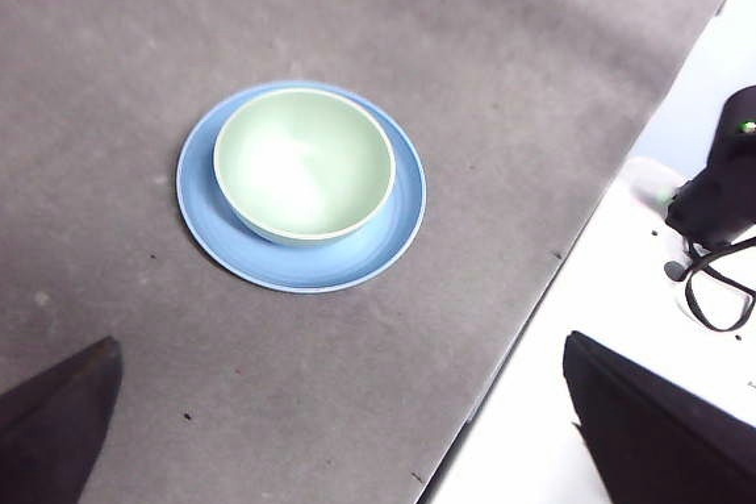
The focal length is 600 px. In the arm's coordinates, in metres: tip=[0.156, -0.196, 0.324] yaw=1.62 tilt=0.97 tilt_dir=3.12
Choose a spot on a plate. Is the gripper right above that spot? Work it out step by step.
Plate: pixel (401, 221)
Going straight down, the gripper lands: below the image
Offset right in the image: about 0.073 m
Offset up in the image: about 0.224 m
Image right, in the arm's axes = (cos(yaw), sin(yaw)) = (cos(1.62), sin(1.62)) = (-0.049, 0.999)
Image up, in the arm's axes = (-sin(yaw), cos(yaw)) = (-0.999, -0.049)
Move = offset right * image right + offset up * image up = 0.073 * (-0.049, 0.999) + 0.224 * (-0.999, -0.049) = (-0.227, 0.062) m
Goal = tip + move = (0.156, -0.196) + (-0.227, 0.062) = (-0.071, -0.134) m
Distance to move = sqrt((-0.227)^2 + 0.062^2) = 0.235 m
Lined up (within 0.02 m)? 0.235 >= 0.02, so no
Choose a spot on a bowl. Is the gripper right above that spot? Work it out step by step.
Bowl: pixel (305, 163)
Going straight down, the gripper lands: below the image
Offset right in the image: about -0.008 m
Offset up in the image: about 0.273 m
Image right, in the arm's axes = (cos(yaw), sin(yaw)) = (cos(1.62), sin(1.62)) = (-0.049, 0.999)
Image up, in the arm's axes = (-sin(yaw), cos(yaw)) = (-0.999, -0.049)
Move = offset right * image right + offset up * image up = -0.008 * (-0.049, 0.999) + 0.273 * (-0.999, -0.049) = (-0.272, -0.021) m
Goal = tip + move = (0.156, -0.196) + (-0.272, -0.021) = (-0.116, -0.217) m
Distance to move = sqrt((-0.272)^2 + (-0.021)^2) = 0.273 m
Lined up (within 0.02 m)? 0.273 >= 0.02, so no
